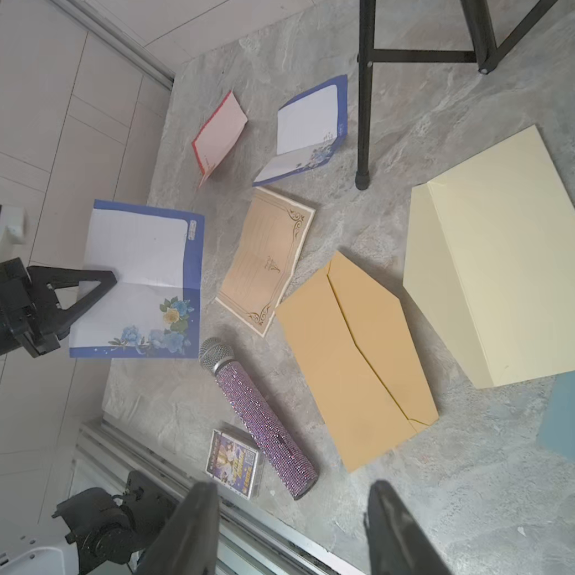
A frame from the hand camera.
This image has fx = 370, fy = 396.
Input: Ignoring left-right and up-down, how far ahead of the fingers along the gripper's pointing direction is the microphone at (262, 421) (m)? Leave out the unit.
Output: 0.290
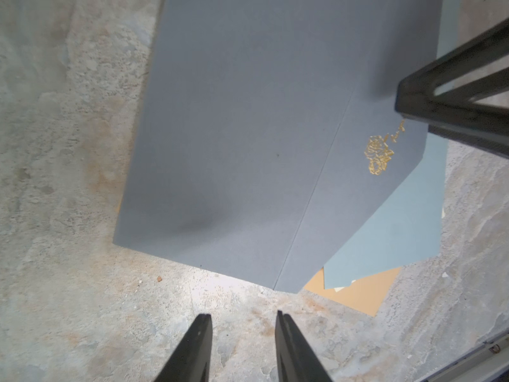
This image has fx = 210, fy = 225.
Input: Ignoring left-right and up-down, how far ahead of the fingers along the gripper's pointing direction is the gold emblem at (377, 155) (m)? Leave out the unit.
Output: 0.077
